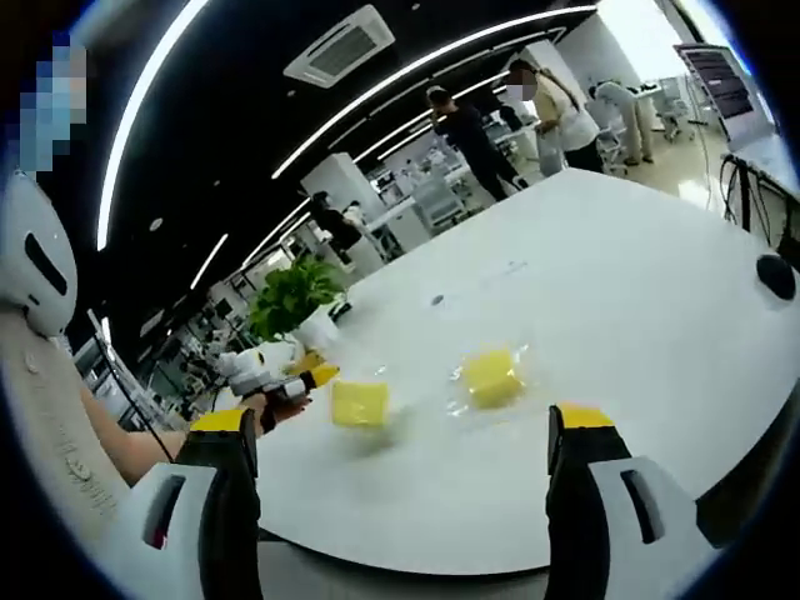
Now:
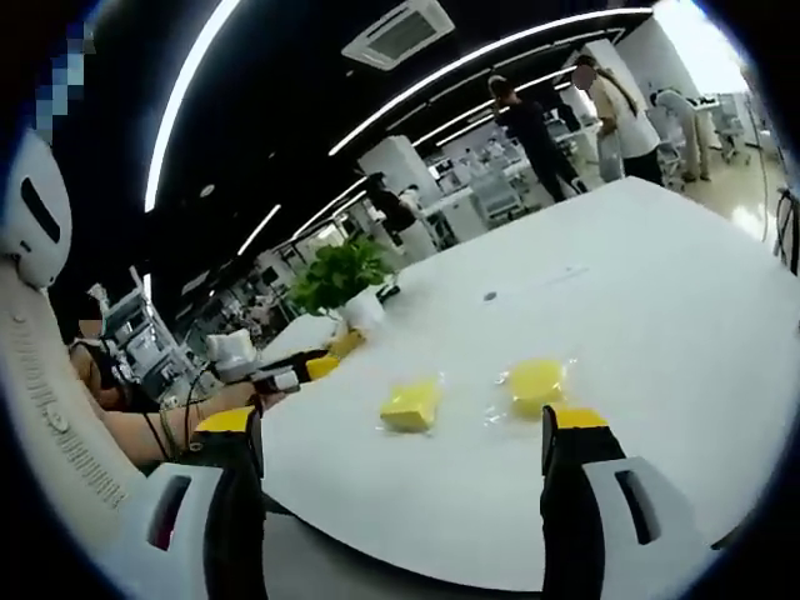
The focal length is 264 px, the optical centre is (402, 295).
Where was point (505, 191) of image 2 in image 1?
[447, 198]
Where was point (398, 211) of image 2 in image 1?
[343, 229]
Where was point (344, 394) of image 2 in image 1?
[309, 413]
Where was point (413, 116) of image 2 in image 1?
[353, 132]
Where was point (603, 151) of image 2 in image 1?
[542, 148]
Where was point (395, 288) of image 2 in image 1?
[346, 305]
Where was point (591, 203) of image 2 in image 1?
[533, 197]
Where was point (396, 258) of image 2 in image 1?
[345, 276]
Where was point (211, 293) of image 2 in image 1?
[169, 332]
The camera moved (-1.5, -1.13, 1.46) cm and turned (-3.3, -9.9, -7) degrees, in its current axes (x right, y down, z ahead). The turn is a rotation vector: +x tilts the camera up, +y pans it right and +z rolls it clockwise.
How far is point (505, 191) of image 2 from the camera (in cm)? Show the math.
Same point in image 1: (447, 198)
Lens distortion: too large to triangulate
Estimated depth ≈ 283.3 cm
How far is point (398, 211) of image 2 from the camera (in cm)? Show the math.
Same point in image 1: (343, 229)
Lens distortion: small
Corrected for the turn = (343, 229) rotated by (3.3, 9.9, 7) degrees = (398, 210)
Parallax in y = 210 - 211 = -1 px, too small to triangulate
Estimated depth ≈ 316.0 cm
